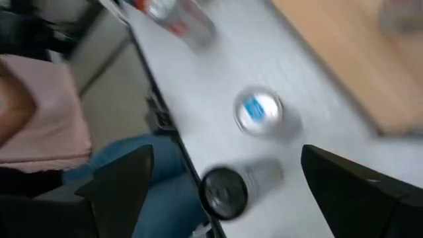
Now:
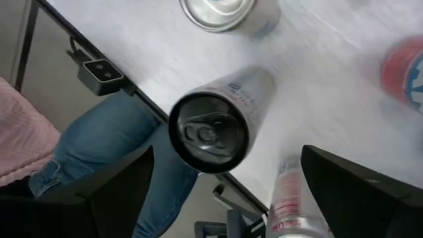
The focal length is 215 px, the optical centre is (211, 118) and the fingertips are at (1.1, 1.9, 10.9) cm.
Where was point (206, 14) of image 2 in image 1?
[247, 123]
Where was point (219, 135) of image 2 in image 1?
[229, 196]
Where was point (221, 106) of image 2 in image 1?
[236, 179]
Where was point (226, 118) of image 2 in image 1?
[237, 188]
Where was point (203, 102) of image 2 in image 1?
[226, 174]
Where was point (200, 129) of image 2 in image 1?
[220, 190]
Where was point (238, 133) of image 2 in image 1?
[240, 199]
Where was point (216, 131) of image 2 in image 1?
[228, 194]
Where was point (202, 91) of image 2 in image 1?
[228, 167]
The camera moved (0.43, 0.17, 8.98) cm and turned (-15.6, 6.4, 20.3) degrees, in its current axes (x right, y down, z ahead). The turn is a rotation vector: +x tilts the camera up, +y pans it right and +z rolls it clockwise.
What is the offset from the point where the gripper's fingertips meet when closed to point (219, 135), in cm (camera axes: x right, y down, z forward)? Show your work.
Same point in image 1: (229, 196)
Lens distortion: small
Without the rotation = (229, 196) rotated by (15.6, -6.4, -20.3) degrees = (219, 129)
Parallax in y = 129 - 135 = -6 px, too small to triangulate
Depth ≈ 13.0 cm
Right of the camera = (x - centre x) × depth / focal length = (219 - 211) × 13.0 / 215 = 0.5 cm
Down from the camera = (y - centre y) × depth / focal length = (135 - 118) × 13.0 / 215 = 1.0 cm
Offset = (right, down, depth) - fingertips = (0.5, 1.0, 13.0) - (1.1, 1.9, 10.9) = (-0.6, -0.9, 2.1) cm
Would closing now pinch that exact spot? no
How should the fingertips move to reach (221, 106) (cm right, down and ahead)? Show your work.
Same point in image 1: (236, 179)
Lens distortion: small
Without the rotation = (236, 179) rotated by (15.6, -6.4, -20.3) degrees = (220, 112)
Parallax in y = 112 - 106 = 6 px, too small to triangulate
Depth ≈ 12.5 cm
Right of the camera = (x - centre x) × depth / focal length = (221 - 211) × 12.5 / 215 = 0.6 cm
Down from the camera = (y - centre y) × depth / focal length = (106 - 118) × 12.5 / 215 = -0.7 cm
Offset = (right, down, depth) - fingertips = (0.6, -0.7, 12.5) - (1.1, 1.9, 10.9) = (-0.5, -2.6, 1.6) cm
Would closing now pinch that exact spot? no
